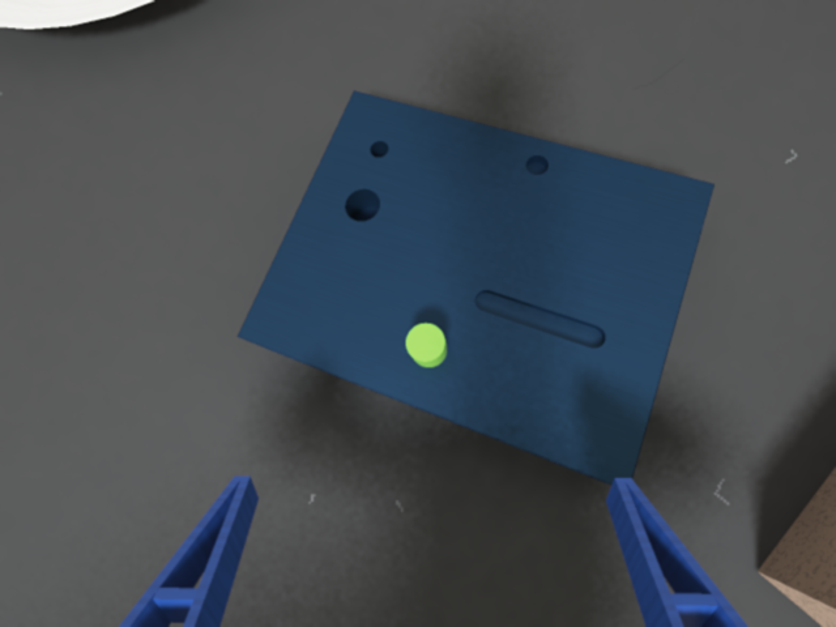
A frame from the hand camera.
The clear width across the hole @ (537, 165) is 0.8 cm.
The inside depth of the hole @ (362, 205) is 1.4 cm.
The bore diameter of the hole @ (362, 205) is 1.3 cm.
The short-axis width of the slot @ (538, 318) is 0.7 cm.
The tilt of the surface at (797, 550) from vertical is 0 deg.
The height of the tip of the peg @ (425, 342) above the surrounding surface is 1.2 cm.
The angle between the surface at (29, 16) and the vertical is 70 deg.
